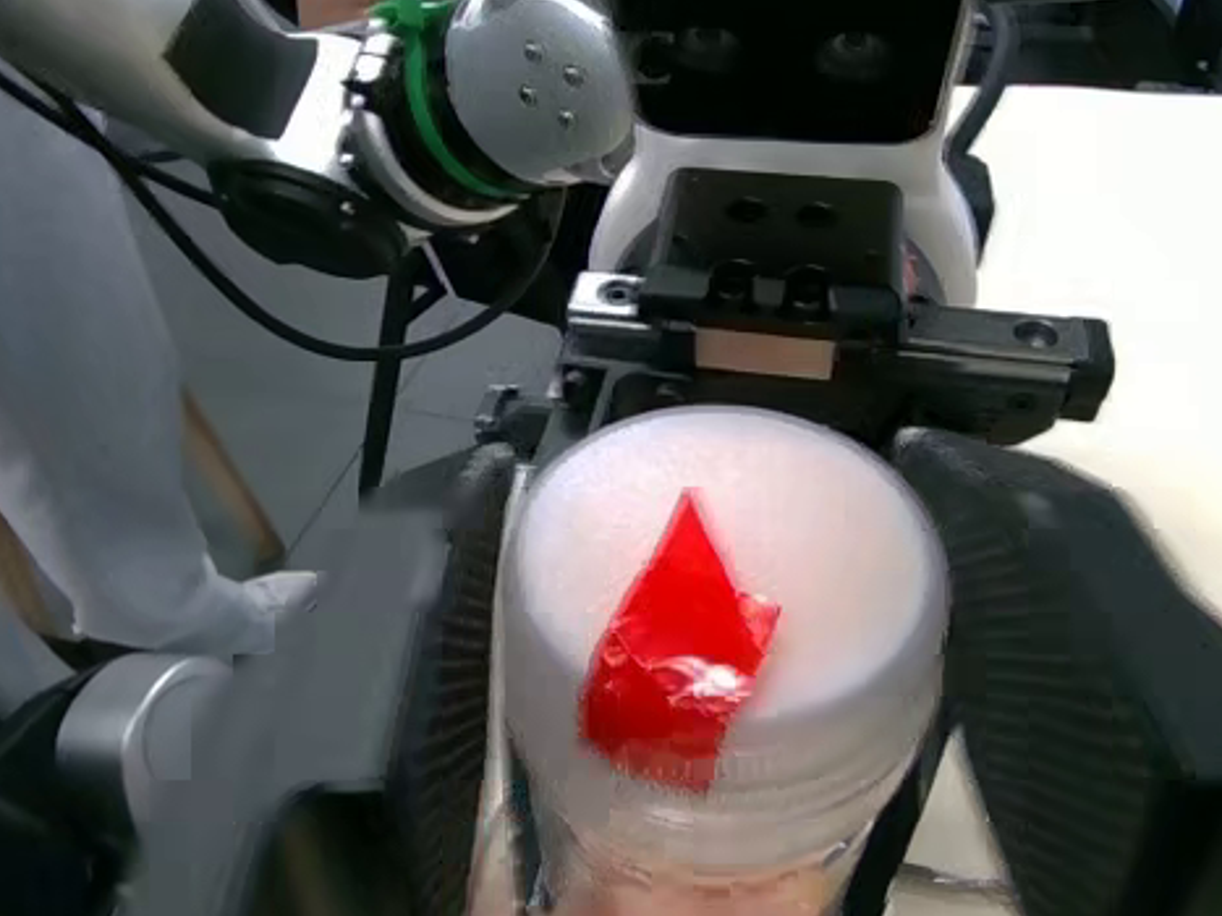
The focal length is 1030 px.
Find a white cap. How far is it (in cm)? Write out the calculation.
Position in the image: (822, 532)
Endpoints: (724, 409), (724, 870)
Size in pixels = 870 - 409 = 461 px
Actual size ≈ 4.2 cm
Depth = focal length × actual size / size in pixels = 1030 × 4.2 / 461 = 9.4 cm
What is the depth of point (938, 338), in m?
0.14
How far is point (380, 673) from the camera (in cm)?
6.1
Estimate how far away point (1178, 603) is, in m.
0.07
